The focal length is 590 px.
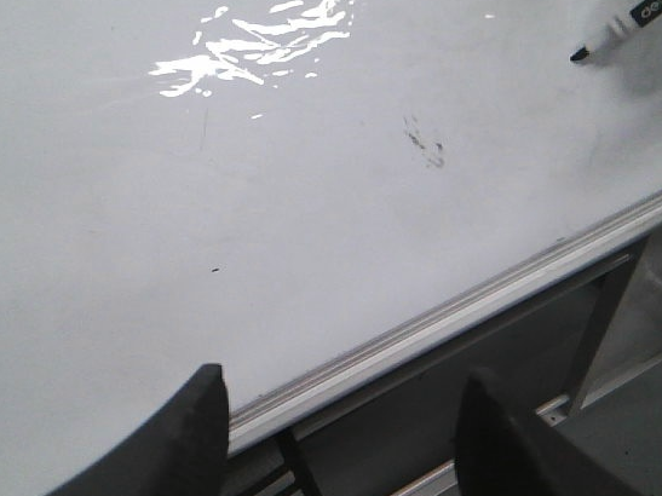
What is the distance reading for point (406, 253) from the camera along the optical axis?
0.966 ft

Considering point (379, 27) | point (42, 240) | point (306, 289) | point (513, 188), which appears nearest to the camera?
point (42, 240)

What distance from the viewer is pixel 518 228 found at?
1.021 feet

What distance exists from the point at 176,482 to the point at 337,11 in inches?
8.47

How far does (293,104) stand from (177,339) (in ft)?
0.375

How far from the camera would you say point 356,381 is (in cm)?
29.9

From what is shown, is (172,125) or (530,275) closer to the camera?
(172,125)

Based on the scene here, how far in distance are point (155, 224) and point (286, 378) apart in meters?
0.099

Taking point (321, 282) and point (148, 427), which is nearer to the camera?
point (148, 427)

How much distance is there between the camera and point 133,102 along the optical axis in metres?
0.232

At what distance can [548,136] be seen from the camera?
302 mm

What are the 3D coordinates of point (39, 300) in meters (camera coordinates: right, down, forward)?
(-0.115, 0.021, 0.241)

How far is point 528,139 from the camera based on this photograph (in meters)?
0.299

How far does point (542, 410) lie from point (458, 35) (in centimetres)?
52.4

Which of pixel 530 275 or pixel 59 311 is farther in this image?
pixel 530 275

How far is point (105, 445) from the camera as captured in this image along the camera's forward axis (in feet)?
0.874

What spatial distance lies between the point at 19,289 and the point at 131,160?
0.066 m

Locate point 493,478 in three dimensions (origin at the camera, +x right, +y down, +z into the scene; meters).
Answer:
(0.025, 0.036, 0.094)

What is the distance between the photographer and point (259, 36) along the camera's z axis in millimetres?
243

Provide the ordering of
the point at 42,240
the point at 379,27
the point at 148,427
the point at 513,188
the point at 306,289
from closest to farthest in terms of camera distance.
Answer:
the point at 148,427
the point at 42,240
the point at 379,27
the point at 306,289
the point at 513,188

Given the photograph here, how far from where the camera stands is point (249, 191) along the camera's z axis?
0.258 meters

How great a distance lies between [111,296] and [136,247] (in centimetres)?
2.3

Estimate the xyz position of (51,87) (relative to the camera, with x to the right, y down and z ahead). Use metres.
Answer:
(-0.102, -0.059, 0.222)
